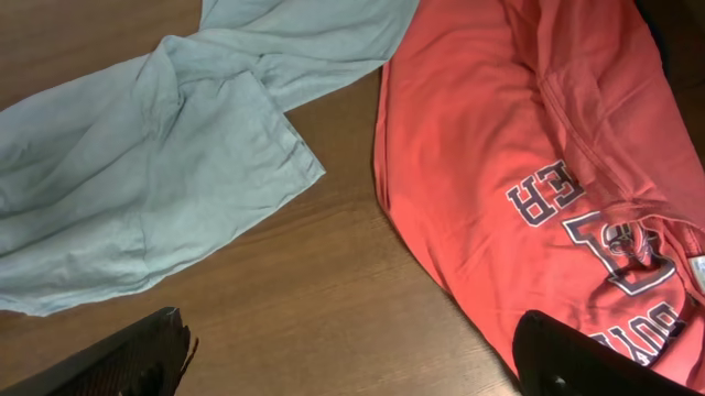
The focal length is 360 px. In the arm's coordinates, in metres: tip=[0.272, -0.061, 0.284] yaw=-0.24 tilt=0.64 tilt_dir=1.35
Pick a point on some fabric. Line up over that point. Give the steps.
Fabric: at (155, 154)
Going straight down, the gripper lands at: (355, 288)
Offset right in the image: about -0.236 m
Offset up in the image: about 0.152 m
Image right, in the arm's axes = (cos(yaw), sin(yaw)) = (cos(-0.24), sin(-0.24)) = (0.971, -0.238)
Image up, in the arm's axes = (-sin(yaw), cos(yaw)) = (0.238, 0.971)
Move = offset right * image right + offset up * image up = -0.236 * (0.971, -0.238) + 0.152 * (0.238, 0.971) = (-0.193, 0.204) m
Target = tip + move = (0.272, -0.061) + (-0.193, 0.204) = (0.079, 0.143) m
Distance to move = sqrt((-0.193)^2 + 0.204^2) = 0.281 m
Already lined up (within 0.02 m)? 0.281 >= 0.02, so no
